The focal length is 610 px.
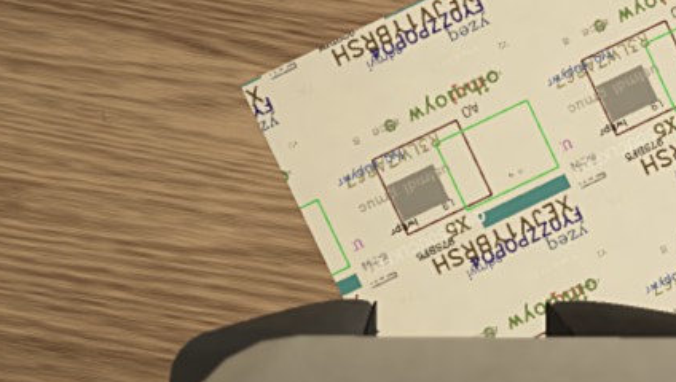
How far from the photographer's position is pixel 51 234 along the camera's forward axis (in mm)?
228

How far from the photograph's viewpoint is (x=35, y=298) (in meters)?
0.231

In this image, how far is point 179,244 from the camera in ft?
0.729

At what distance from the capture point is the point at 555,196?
7.97 inches

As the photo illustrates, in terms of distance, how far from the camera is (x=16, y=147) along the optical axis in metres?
0.226

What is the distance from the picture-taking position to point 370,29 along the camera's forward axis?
0.205 metres

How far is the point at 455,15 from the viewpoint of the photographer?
7.90 inches

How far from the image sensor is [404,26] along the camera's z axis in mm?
204
